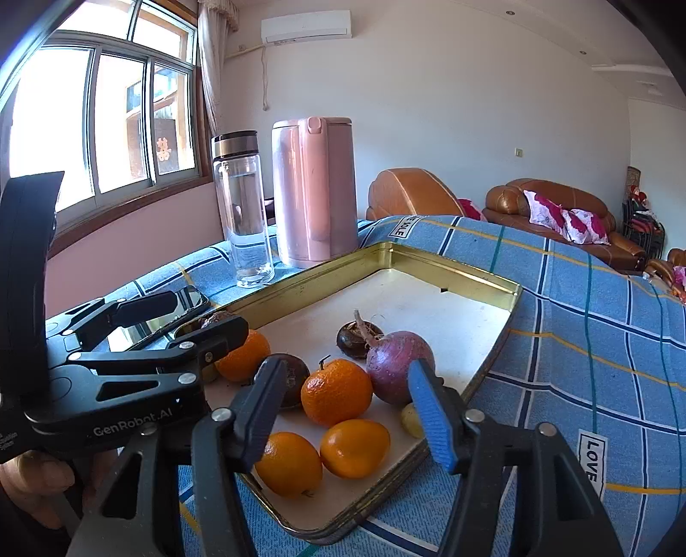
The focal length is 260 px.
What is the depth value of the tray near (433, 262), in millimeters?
The depth is 311 millimeters.
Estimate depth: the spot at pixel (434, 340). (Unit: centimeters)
It's about 23.7 centimeters away.
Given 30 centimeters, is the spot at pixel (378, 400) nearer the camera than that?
Yep.
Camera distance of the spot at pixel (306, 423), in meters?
It's roughly 0.168 meters from the lens.
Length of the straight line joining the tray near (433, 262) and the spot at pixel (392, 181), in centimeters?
I'd say 123.1 centimeters.
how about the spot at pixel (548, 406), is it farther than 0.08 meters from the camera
Yep.
